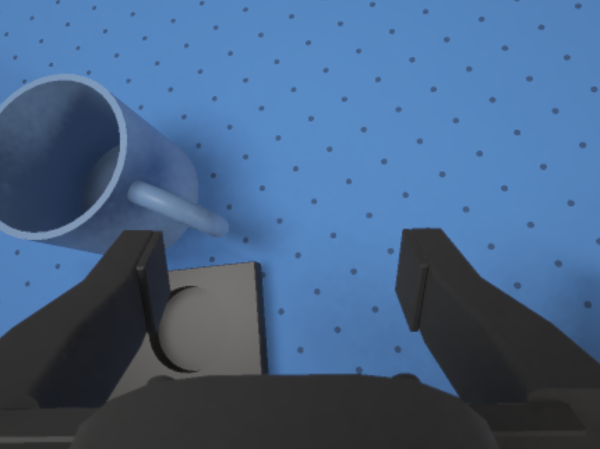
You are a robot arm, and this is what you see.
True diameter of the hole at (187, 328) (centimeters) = 4.2
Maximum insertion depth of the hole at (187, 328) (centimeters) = 1.0
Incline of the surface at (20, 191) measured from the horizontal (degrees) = 90
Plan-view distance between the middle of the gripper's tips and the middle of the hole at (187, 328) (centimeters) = 7.2
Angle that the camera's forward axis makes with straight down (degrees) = 14
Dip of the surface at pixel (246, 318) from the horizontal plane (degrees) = 0
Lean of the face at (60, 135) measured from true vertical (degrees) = 0
